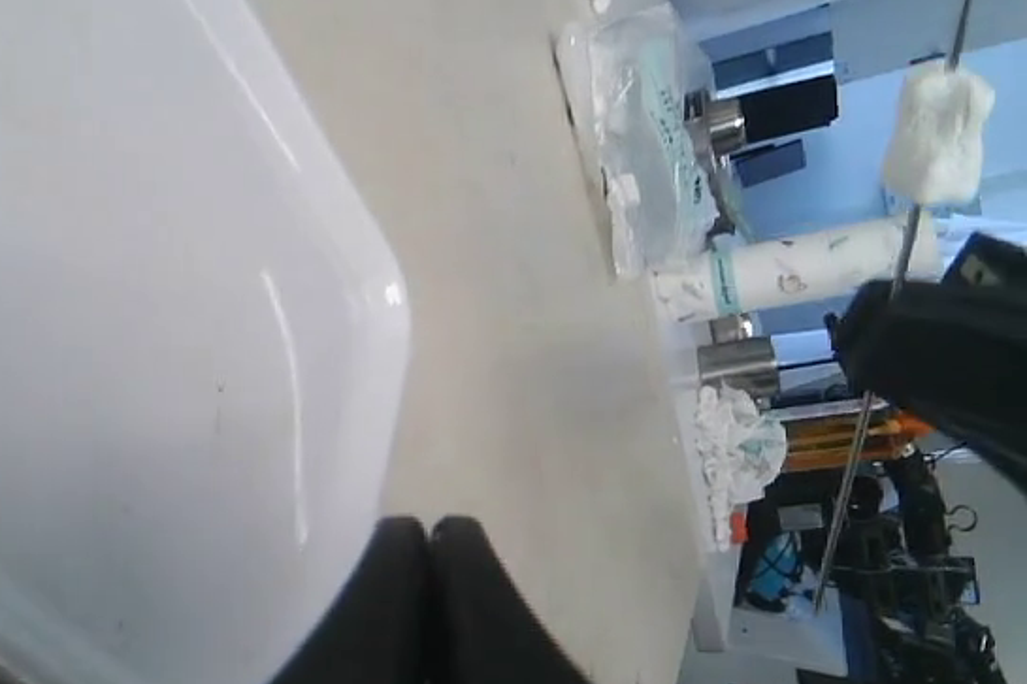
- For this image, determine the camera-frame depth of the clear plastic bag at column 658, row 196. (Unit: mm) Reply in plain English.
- Approximately 803 millimeters.
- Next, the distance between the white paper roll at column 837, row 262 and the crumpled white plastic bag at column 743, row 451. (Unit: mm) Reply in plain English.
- Close to 273 millimeters.
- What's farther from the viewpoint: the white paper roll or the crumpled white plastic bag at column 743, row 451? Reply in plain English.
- The crumpled white plastic bag is further away.
